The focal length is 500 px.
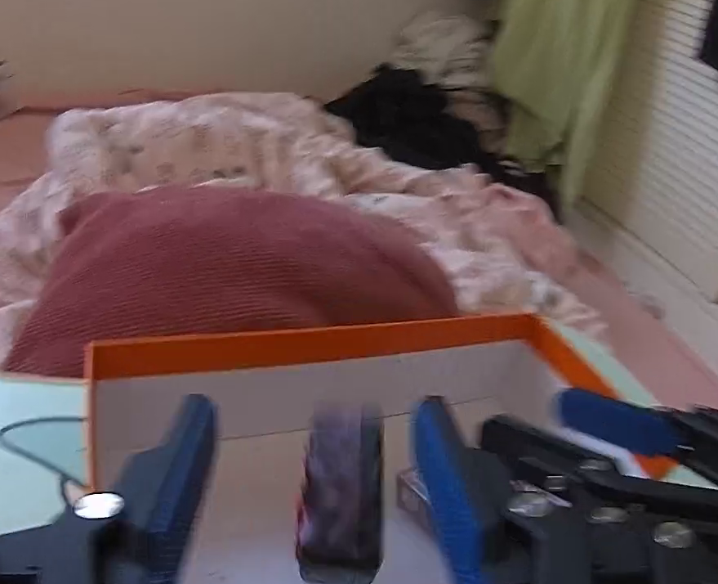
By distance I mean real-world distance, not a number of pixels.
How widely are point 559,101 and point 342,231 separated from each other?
950 millimetres

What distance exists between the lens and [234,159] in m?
0.632

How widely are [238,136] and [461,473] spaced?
642mm

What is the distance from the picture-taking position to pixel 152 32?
1.036 metres

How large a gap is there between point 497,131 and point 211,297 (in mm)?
1165

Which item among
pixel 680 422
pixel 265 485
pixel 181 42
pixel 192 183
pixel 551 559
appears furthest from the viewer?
pixel 181 42

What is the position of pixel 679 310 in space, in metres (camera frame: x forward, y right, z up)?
(0.963, 0.721, -0.043)

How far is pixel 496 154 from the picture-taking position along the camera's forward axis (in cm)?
116.3

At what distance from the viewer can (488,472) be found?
0.290 feet

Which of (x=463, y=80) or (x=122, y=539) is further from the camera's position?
(x=463, y=80)

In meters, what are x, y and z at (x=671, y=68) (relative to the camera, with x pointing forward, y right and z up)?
(0.901, 0.724, 0.496)

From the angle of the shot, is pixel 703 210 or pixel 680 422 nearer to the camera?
pixel 680 422

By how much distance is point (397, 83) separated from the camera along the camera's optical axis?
1.185 meters

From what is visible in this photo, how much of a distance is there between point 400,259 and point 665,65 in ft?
3.264

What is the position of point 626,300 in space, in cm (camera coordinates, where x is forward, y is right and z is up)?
(100.1, 59.2, -2.1)

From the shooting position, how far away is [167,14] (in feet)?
3.367

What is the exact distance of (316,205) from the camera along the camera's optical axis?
1.275 feet

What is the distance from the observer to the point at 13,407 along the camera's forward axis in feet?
0.672

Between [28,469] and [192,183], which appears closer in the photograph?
[28,469]

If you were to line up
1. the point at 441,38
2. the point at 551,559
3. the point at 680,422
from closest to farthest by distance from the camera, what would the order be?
the point at 551,559
the point at 680,422
the point at 441,38

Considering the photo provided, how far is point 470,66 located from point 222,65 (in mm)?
671

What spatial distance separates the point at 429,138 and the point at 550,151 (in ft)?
1.038

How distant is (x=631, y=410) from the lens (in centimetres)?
18.2
